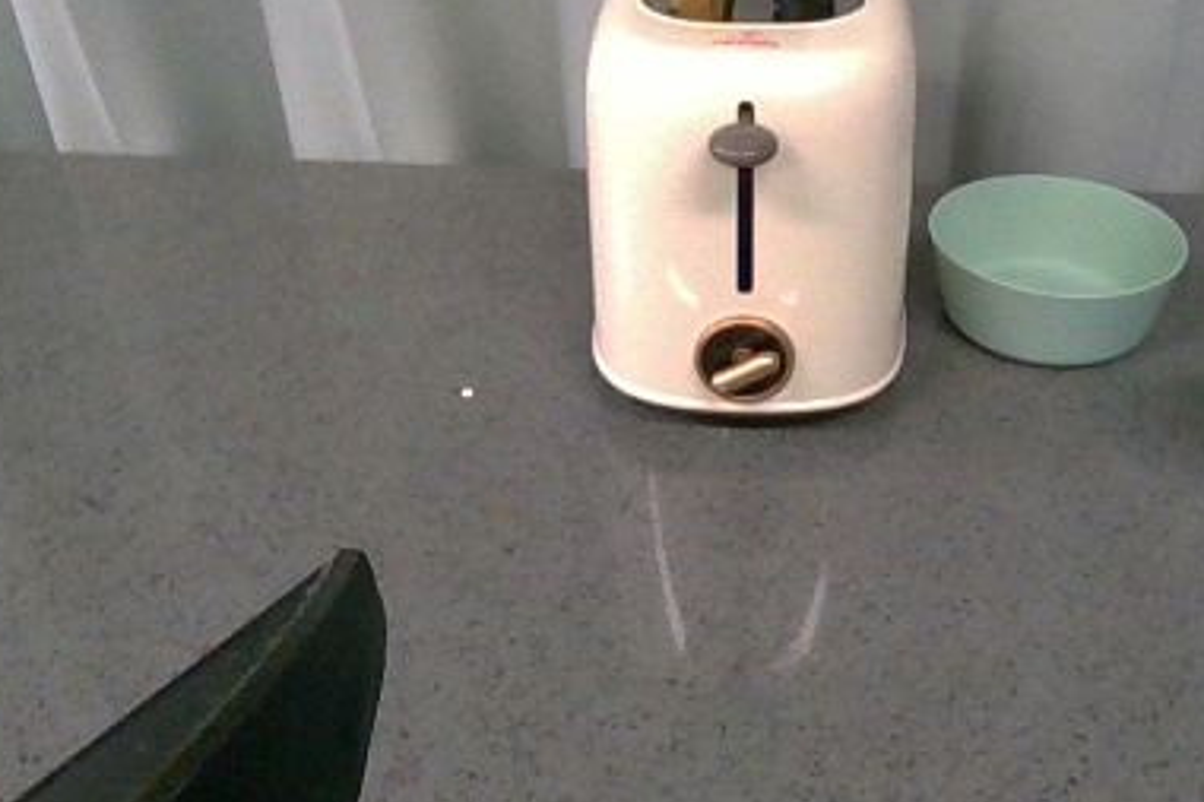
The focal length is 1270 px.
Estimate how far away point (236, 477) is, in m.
0.503
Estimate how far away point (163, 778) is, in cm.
7.3
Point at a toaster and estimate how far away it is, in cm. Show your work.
Location: (746, 137)
Endpoints: (587, 163), (910, 163)
Apparent span = 910 - 587 = 323 px
Physical span ≈ 12.3 cm
Depth = focal length * physical span / apparent span = 1270 * 12.3 / 323 = 48.4 cm
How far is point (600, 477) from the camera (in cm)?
50.7
